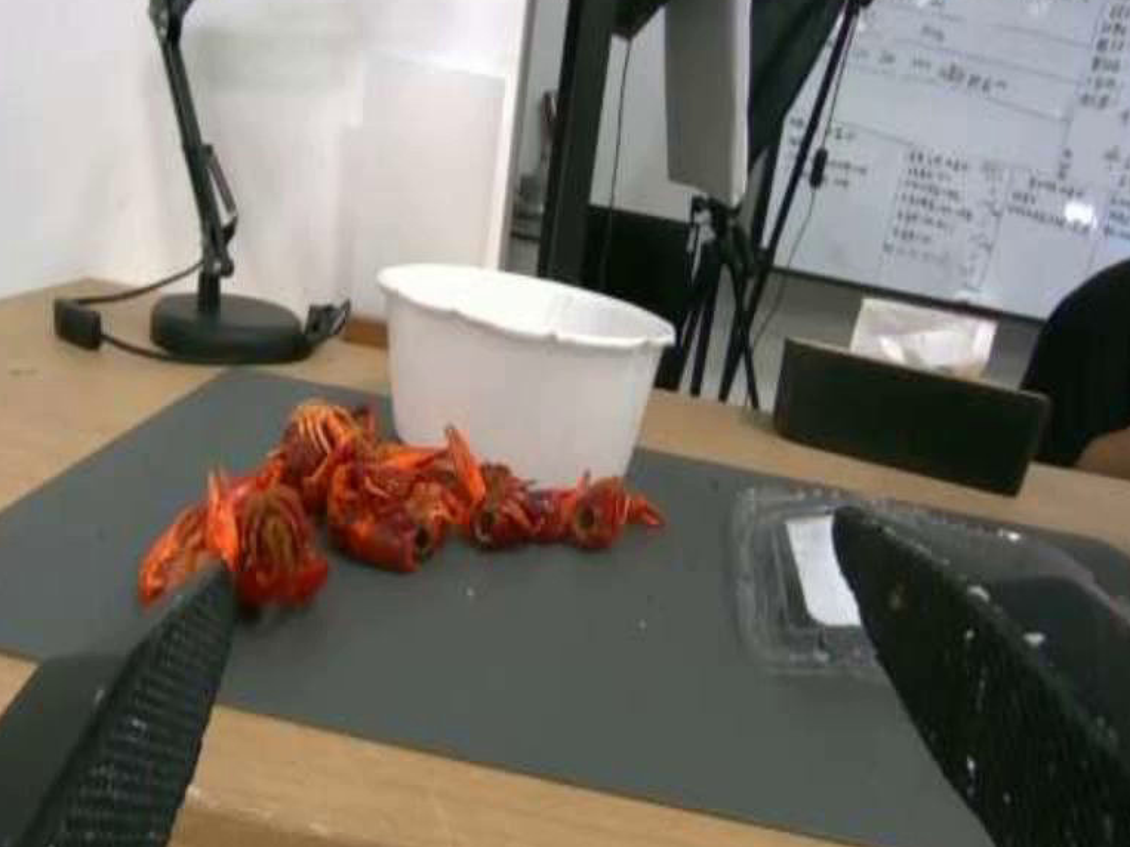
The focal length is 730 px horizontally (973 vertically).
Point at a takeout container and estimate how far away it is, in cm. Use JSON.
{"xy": [541, 367], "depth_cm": 45.7}
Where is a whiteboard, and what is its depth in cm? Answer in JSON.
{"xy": [1004, 131], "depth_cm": 232.1}
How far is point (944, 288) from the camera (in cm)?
244.8
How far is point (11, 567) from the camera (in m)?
0.33
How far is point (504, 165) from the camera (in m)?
0.80
